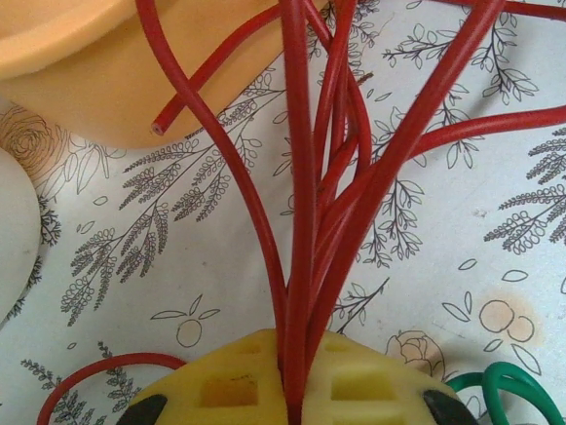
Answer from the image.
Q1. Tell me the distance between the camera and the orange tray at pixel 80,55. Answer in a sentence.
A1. Seen from the camera, the orange tray at pixel 80,55 lies at a depth of 78 mm.

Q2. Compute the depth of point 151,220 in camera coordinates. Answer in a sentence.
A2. From the viewpoint of this photo, point 151,220 is 129 mm away.

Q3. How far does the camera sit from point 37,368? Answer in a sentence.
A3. From where the picture was taken, point 37,368 is about 123 mm away.

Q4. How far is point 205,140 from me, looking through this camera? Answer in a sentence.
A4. In this image, the depth of point 205,140 is roughly 133 mm.

